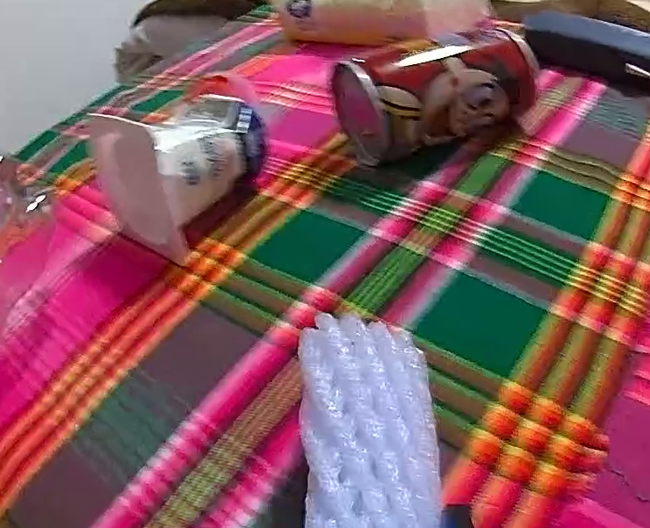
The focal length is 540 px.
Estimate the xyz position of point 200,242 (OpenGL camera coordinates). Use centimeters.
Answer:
(-5.2, 1.0, -22.5)

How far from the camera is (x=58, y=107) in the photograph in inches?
48.70

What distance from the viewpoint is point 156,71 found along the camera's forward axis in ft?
1.407

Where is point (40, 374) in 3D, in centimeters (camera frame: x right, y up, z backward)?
(-11.1, -3.7, -18.7)

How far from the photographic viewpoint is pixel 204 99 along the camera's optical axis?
23.8 centimetres

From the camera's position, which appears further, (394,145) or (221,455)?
(394,145)

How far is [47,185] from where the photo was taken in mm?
308

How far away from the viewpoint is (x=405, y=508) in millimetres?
100

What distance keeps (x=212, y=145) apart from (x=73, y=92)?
4.193 ft

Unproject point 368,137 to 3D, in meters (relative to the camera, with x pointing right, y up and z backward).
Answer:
(0.018, 0.055, -0.231)

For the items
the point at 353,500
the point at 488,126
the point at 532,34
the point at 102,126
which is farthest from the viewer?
the point at 532,34

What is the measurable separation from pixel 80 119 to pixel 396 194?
28.5 cm

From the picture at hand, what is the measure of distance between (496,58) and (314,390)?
0.178 m

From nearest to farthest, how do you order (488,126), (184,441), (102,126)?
(184,441)
(102,126)
(488,126)

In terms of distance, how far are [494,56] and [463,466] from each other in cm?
17.9

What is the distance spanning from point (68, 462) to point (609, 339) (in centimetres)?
17.8

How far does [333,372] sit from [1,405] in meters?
0.142

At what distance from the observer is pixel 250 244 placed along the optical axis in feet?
0.712

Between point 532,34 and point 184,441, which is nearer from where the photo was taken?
point 184,441

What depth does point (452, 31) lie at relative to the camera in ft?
1.155

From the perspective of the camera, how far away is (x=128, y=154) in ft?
0.679

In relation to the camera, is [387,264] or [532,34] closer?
[387,264]

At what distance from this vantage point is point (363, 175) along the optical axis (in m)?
0.240
